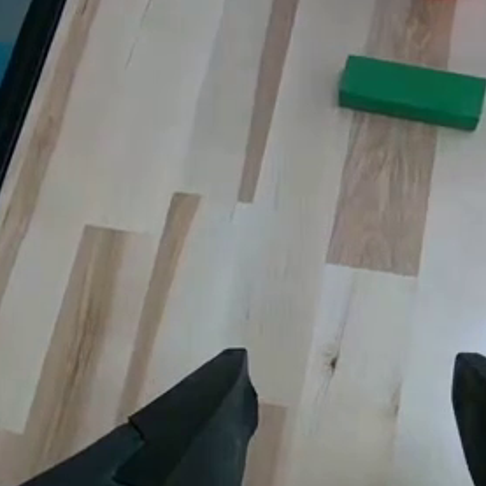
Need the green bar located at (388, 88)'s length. Best guess, 7.3cm.
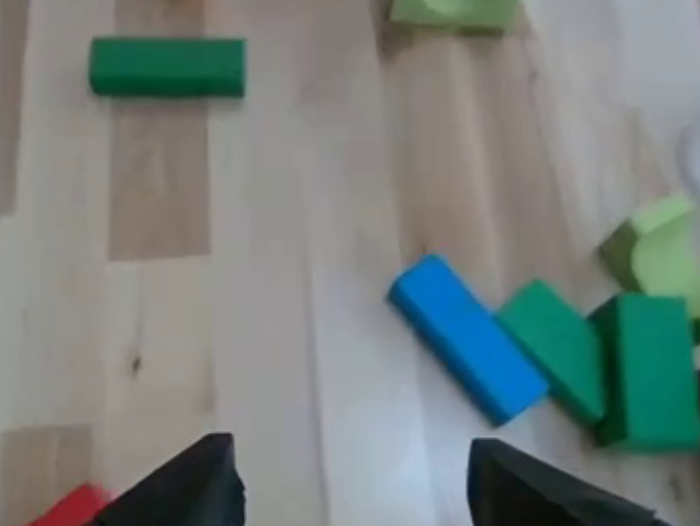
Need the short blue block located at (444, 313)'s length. Best guess, 7.5cm.
